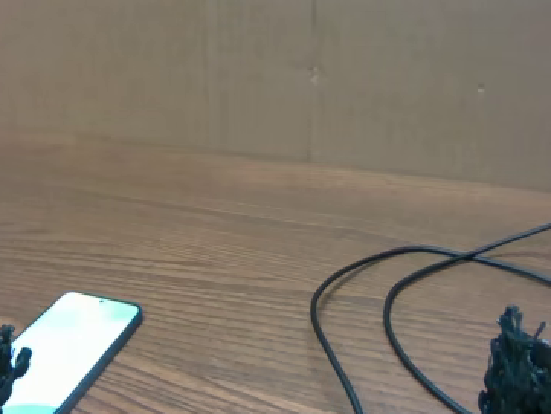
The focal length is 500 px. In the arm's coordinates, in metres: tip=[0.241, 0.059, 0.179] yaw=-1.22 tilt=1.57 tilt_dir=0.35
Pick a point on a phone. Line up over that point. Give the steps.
Phone: pixel (67, 344)
Going straight down, the gripper lands: below the image
Offset right in the image ≈ -0.138 m
Offset up in the image ≈ 0.197 m
Image right, in the arm's axes = (cos(yaw), sin(yaw)) = (cos(-1.22), sin(-1.22)) = (0.344, -0.939)
Image up, in the arm's axes = (-sin(yaw), cos(yaw)) = (0.939, 0.344)
Move = offset right * image right + offset up * image up = -0.138 * (0.344, -0.939) + 0.197 * (0.939, 0.344) = (0.138, 0.197) m
Goal = tip + move = (0.241, 0.059) + (0.138, 0.197) = (0.379, 0.256) m
Length of the move = sqrt(0.138^2 + 0.197^2) = 0.241 m
Lined up to begin with (within 0.02 m)? 0.241 >= 0.02, so no
